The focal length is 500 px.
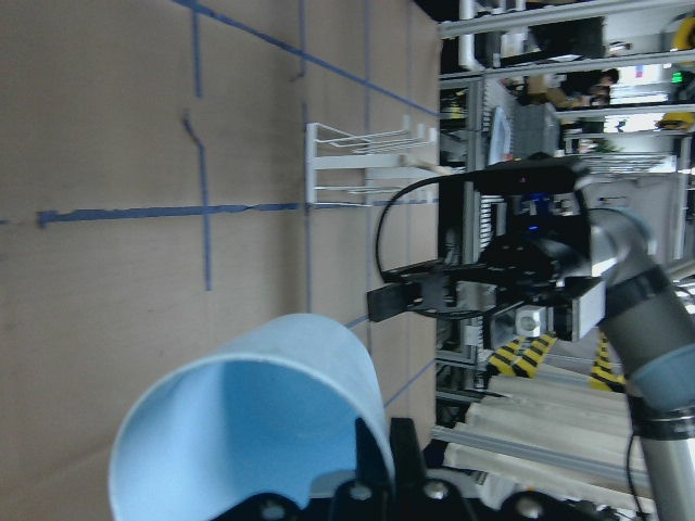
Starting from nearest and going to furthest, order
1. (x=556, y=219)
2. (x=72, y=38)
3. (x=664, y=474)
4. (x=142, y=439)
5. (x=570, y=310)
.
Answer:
1. (x=142, y=439)
2. (x=570, y=310)
3. (x=556, y=219)
4. (x=72, y=38)
5. (x=664, y=474)

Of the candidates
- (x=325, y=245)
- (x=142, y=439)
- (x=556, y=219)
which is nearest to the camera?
(x=142, y=439)

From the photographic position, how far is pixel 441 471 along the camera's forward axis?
0.419ft

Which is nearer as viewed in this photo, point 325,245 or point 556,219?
point 556,219

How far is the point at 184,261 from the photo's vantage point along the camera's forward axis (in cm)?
46.9

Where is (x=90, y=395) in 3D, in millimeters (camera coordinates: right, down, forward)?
(-218, 113, 418)

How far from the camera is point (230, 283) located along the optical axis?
51.2 centimetres

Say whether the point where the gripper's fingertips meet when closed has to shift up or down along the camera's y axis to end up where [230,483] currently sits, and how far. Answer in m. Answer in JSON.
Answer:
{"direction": "down", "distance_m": 0.020}

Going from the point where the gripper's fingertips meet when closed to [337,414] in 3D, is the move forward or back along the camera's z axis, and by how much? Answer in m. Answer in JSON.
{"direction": "forward", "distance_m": 0.040}

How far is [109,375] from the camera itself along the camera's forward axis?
0.428 metres

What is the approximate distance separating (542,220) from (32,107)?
37.3 cm

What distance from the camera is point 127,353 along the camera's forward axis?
438mm

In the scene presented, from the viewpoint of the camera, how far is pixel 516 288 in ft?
1.074

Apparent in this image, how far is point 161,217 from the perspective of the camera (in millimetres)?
447

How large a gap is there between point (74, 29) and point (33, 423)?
0.993ft

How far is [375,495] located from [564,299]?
0.768ft

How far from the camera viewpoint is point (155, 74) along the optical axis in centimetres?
42.9

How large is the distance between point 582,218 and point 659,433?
208 mm

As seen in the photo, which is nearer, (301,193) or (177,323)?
(177,323)

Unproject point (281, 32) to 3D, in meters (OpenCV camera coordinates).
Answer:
(-0.074, -0.241, 0.529)

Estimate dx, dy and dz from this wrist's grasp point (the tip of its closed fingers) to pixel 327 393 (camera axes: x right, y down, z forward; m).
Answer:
(-0.022, -0.005, 0.040)

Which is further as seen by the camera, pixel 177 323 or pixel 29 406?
pixel 177 323

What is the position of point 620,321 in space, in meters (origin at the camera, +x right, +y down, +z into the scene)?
(0.210, 0.049, 0.393)

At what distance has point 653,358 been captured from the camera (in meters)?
0.388

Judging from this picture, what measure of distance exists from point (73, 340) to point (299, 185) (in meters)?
0.279

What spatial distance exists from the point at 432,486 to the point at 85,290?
0.375m

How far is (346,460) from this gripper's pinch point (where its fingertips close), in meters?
0.033
